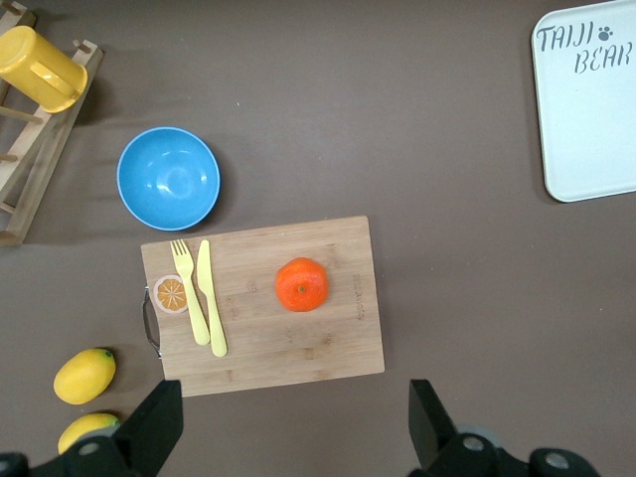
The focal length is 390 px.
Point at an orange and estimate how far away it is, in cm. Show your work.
Pixel: (301, 278)
Endpoints: (302, 257), (302, 311)
Apparent size = 311 - 257 = 54 px
True size: about 7.1 cm
Depth = focal length * true size / apparent size = 390 * 7.1 / 54 = 51.3 cm
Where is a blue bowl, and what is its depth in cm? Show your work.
Pixel: (169, 178)
Endpoints: (117, 178), (220, 178)
Apparent size = 220 - 117 = 103 px
True size: about 13.1 cm
Depth = focal length * true size / apparent size = 390 * 13.1 / 103 = 49.6 cm
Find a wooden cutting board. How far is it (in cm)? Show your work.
Pixel: (279, 347)
Endpoints: (157, 320), (376, 294)
Apparent size = sqrt((376 - 157)^2 + (320 - 294)^2) = 221 px
True size: about 32.2 cm
Depth = focal length * true size / apparent size = 390 * 32.2 / 221 = 56.8 cm
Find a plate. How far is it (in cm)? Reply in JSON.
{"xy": [583, 45], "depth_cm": 53.8}
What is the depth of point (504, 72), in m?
0.542
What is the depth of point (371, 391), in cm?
59.0
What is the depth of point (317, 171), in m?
0.553
